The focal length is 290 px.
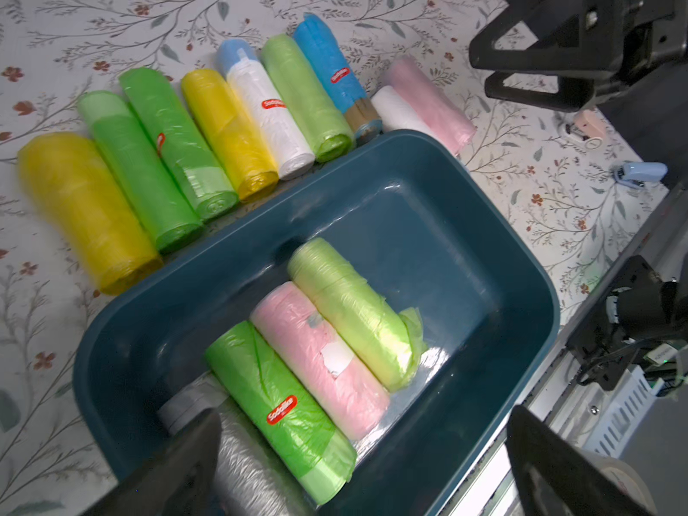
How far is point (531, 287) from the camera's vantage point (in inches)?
11.36

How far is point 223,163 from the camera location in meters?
0.290

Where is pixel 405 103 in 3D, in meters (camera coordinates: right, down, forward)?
(0.077, -0.176, 0.348)

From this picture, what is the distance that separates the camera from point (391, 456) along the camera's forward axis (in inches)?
10.34

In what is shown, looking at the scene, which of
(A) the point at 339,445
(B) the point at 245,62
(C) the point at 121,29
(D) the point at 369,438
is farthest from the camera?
(C) the point at 121,29

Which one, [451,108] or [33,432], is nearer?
[33,432]

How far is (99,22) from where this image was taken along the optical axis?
34.3cm

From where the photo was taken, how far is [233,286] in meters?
0.283

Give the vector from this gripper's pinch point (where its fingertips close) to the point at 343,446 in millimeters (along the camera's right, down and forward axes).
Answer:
(-6, 92, 138)

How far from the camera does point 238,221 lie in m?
0.234

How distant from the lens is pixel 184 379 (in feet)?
0.840

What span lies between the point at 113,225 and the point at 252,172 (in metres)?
0.118

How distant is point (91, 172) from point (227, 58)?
169 mm

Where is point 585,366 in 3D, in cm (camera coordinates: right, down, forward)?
(29.3, 12.3, 33.1)

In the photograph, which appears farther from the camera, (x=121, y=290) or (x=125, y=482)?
(x=121, y=290)

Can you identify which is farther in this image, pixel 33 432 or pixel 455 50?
pixel 455 50

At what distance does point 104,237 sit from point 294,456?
0.217 meters

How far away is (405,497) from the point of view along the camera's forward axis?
0.222 meters

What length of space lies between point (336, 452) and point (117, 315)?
0.599ft

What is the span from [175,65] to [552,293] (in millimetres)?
473

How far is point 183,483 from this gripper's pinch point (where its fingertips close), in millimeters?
51

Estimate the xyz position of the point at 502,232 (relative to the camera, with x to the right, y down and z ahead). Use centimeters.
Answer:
(16.5, -2.5, 28.8)

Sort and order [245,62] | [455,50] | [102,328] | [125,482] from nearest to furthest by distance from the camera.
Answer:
1. [125,482]
2. [102,328]
3. [245,62]
4. [455,50]

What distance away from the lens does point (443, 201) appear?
32.7cm

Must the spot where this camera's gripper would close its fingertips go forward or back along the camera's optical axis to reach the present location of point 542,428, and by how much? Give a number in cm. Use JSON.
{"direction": "back", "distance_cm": 1.8}

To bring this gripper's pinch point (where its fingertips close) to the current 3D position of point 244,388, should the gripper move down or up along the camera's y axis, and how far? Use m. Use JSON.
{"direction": "down", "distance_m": 0.043}

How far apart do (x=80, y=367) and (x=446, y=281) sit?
1.044ft
